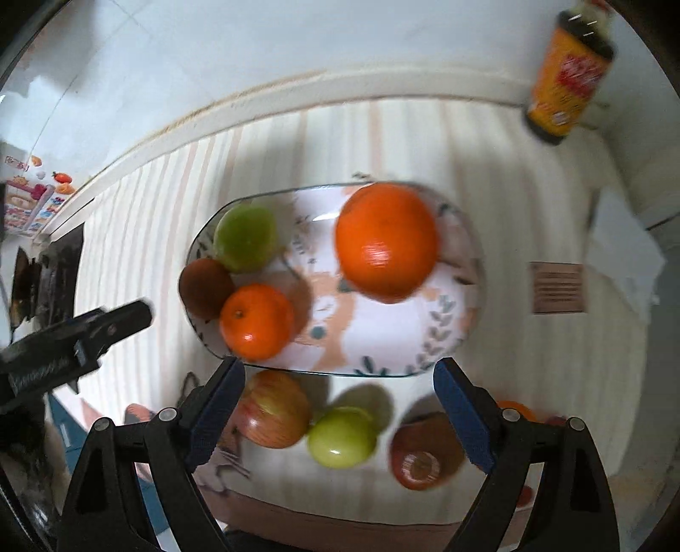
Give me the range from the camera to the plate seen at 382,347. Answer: 20.3 cm
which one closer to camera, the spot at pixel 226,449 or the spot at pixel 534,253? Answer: the spot at pixel 534,253
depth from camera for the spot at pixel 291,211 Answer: 23.3 cm
